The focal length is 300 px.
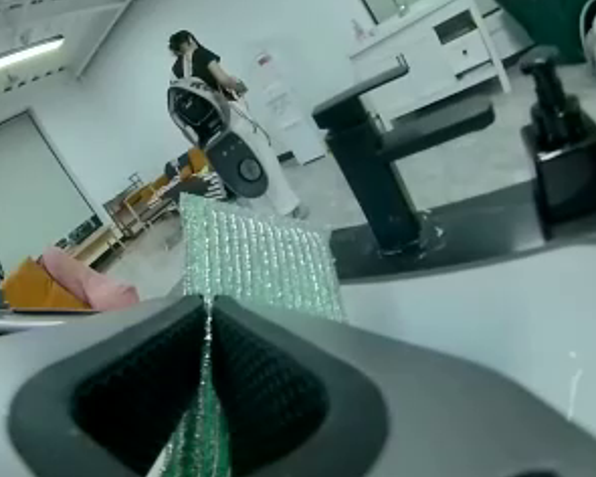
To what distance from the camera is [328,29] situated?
7.660 ft

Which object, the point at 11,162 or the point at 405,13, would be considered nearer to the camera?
the point at 405,13

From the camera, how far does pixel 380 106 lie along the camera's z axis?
2231 millimetres

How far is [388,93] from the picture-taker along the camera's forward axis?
2151mm

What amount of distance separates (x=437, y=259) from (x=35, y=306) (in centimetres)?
150.2

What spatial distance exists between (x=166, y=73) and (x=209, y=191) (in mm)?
1614

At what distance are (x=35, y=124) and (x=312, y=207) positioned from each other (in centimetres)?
404.8

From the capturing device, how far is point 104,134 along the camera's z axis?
381.8 centimetres

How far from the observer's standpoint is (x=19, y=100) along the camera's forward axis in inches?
107.75

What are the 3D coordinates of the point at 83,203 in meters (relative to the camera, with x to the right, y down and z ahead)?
(-3.058, -0.375, 3.714)

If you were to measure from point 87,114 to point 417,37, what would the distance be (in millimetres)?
4413

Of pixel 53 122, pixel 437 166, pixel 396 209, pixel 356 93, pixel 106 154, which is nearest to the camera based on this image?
pixel 356 93

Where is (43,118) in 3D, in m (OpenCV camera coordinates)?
(-3.526, -1.538, 3.062)

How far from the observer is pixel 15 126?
2.823 m

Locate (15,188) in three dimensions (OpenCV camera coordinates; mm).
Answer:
(-3655, -437, 2894)

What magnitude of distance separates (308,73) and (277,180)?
55.09 inches

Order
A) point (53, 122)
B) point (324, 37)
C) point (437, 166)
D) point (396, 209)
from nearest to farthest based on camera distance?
point (396, 209), point (437, 166), point (324, 37), point (53, 122)

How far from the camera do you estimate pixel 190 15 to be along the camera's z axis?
2.491 meters

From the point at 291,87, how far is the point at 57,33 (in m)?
2.881

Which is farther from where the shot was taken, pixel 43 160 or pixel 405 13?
pixel 43 160

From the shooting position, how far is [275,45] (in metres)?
2.534

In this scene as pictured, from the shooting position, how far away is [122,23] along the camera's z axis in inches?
107.34

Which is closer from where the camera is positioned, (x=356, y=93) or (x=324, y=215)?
(x=356, y=93)
